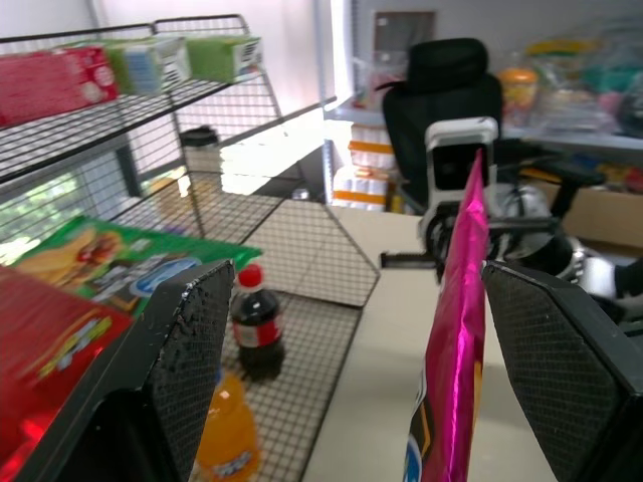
How far away from the viewer does pixel (548, 123) sit?
[A] 86.5 cm
[B] 131.7 cm
[B]
Seen from the camera, which is farther off, pixel (23, 366) or pixel (408, 197)?
[A] pixel (408, 197)
[B] pixel (23, 366)
[A]
please estimate depth for pixel (232, 281)
[A] 22.4 cm
[B] 10.3 cm
[B]
What is the true 3D distance from pixel (548, 123) to pixel (408, 197)?
[A] 119.3 cm
[B] 528.3 cm
[C] 56.7 cm
[D] 251.1 cm
[C]
I want the one farther from the camera, pixel (530, 397) or pixel (610, 287).
[A] pixel (530, 397)
[B] pixel (610, 287)
[B]
